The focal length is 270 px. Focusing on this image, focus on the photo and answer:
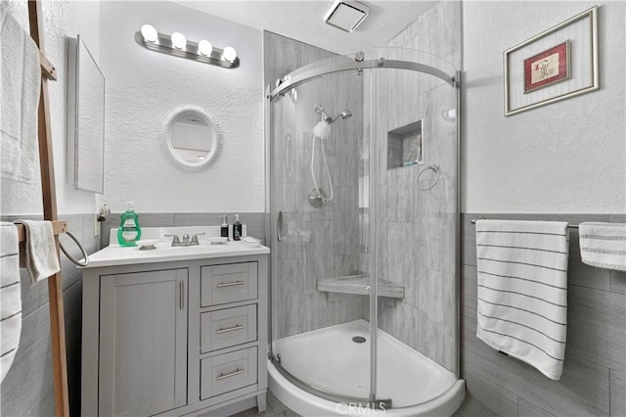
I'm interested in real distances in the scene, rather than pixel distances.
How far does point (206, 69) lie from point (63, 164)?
3.68 ft

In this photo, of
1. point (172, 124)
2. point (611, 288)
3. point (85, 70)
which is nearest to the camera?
point (611, 288)

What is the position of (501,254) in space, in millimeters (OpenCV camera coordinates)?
(895, 221, 1284)

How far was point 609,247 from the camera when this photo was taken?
0.96 meters

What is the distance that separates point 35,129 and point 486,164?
1837 millimetres

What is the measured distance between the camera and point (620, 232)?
37.0 inches

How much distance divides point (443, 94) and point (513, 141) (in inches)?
17.9

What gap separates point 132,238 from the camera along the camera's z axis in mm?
1558

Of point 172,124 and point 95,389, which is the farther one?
point 172,124

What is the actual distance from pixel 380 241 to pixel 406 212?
221 mm

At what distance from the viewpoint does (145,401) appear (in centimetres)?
121

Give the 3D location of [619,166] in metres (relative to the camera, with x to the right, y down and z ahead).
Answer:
(1.14, -0.15, 1.01)

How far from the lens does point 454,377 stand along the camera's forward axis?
5.06ft

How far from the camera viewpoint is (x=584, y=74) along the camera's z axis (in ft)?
3.59

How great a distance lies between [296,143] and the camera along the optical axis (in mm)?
1634

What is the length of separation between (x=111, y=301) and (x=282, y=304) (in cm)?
91

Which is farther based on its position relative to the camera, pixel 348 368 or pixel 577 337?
pixel 348 368

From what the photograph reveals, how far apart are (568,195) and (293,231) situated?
1.32 metres

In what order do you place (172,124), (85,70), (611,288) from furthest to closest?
(172,124) > (85,70) > (611,288)

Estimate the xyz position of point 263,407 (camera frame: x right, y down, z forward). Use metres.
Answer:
(-0.27, 1.07, 1.45)

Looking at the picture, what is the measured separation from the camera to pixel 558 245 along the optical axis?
3.58 ft

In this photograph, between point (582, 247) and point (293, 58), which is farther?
point (293, 58)

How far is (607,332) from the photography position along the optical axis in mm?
1037
